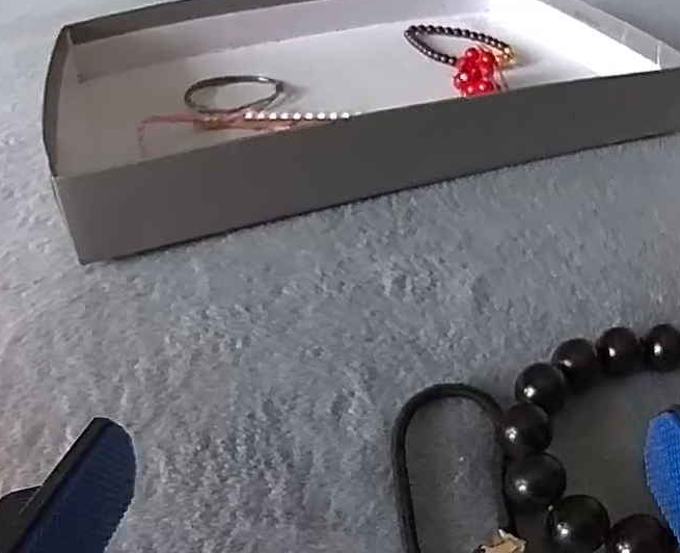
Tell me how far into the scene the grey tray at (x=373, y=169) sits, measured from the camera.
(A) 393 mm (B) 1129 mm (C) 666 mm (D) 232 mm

D

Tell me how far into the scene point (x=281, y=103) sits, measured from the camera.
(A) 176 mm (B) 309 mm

B

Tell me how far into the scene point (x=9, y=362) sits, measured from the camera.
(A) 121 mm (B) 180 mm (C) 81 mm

B

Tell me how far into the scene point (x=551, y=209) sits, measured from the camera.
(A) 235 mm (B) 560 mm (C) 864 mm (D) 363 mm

A

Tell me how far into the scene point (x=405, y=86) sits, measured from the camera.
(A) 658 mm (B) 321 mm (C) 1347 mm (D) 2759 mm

B

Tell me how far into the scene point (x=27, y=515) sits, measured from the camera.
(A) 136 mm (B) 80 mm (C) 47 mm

B

